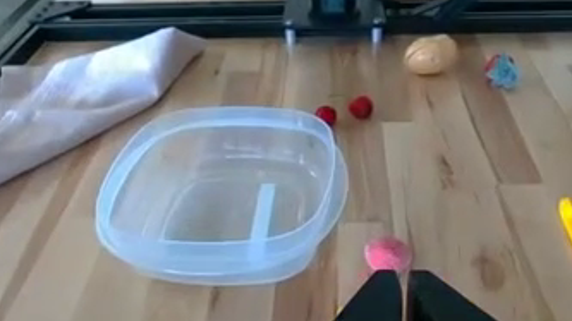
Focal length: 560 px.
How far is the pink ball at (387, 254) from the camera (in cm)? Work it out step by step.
Actual size ≈ 3.3 cm
Edge pixels: (365, 254), (411, 254)
Apparent size = 411 - 365 = 46 px
Distance from the camera = focal length · actual size / apparent size = 560 · 3.3 / 46 = 40.2 cm
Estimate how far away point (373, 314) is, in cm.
8.3
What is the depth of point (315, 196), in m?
0.46
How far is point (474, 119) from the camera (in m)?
0.56
